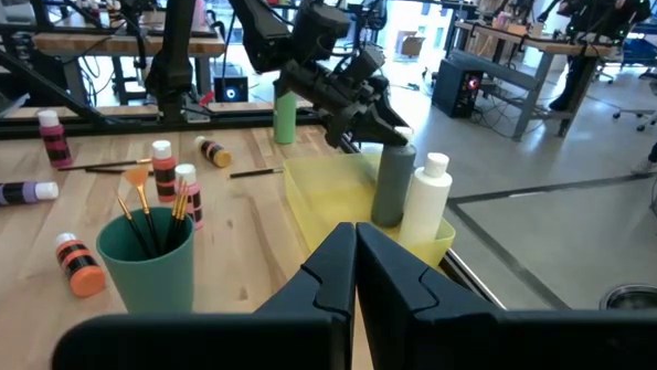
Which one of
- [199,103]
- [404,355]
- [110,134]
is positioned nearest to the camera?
[404,355]

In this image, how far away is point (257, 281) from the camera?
0.466 metres

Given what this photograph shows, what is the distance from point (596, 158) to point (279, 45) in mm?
3376

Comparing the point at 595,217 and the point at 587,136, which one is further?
the point at 587,136

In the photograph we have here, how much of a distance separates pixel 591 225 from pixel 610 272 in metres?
0.422

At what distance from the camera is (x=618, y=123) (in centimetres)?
376.6

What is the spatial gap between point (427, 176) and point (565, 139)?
11.521 ft

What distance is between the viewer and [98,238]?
1.085ft

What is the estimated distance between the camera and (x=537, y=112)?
319.3cm

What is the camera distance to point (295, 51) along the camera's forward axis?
1.669ft

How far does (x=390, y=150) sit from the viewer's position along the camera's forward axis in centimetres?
52.2

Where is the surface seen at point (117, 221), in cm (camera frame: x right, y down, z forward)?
(-20.9, 3.6, 35.5)

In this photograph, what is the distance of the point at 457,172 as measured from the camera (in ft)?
8.458

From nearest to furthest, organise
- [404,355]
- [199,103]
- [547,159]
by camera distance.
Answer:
[404,355], [199,103], [547,159]

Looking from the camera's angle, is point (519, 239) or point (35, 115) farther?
point (519, 239)

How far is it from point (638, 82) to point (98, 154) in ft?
22.164

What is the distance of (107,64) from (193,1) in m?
2.482

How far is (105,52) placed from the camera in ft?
5.002

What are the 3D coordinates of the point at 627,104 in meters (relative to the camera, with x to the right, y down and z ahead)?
(3.545, -0.953, 4.199)

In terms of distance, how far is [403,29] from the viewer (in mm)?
5119

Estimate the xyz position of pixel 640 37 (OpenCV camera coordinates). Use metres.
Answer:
(3.966, -1.874, 4.489)

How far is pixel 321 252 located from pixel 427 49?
5.773m

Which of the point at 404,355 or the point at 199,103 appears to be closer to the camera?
the point at 404,355
